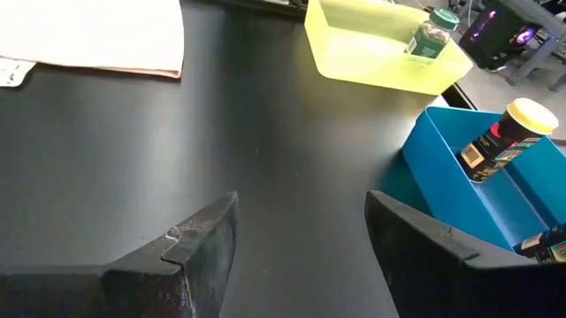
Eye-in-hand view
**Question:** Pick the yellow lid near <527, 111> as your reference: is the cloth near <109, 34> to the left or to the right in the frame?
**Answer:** Left.

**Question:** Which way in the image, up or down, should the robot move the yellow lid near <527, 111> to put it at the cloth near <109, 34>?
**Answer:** Up.

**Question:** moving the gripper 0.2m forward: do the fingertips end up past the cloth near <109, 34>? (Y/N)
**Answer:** N.

